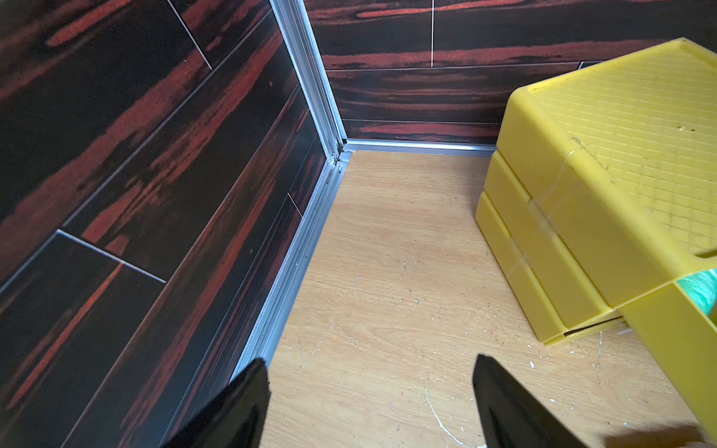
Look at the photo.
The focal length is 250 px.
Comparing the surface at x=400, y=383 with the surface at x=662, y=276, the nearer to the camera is the surface at x=662, y=276.
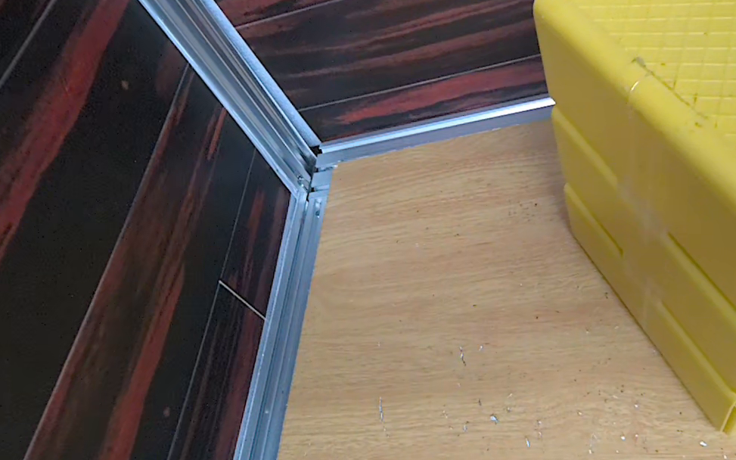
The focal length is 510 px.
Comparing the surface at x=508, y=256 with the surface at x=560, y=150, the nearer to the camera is the surface at x=560, y=150.
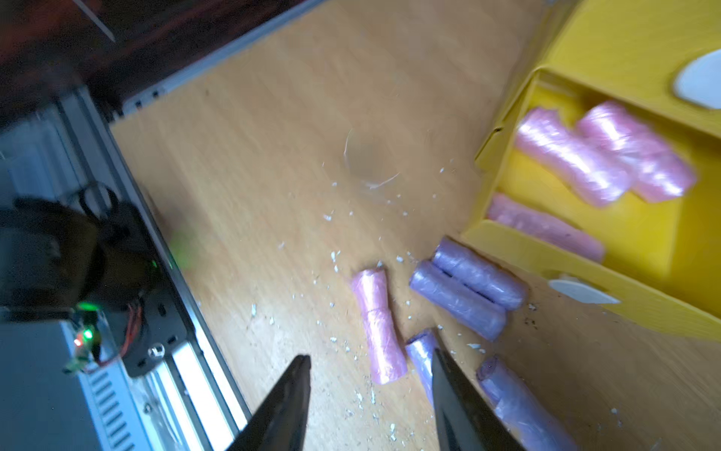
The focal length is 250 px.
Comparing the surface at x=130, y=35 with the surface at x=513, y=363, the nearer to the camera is the surface at x=513, y=363.
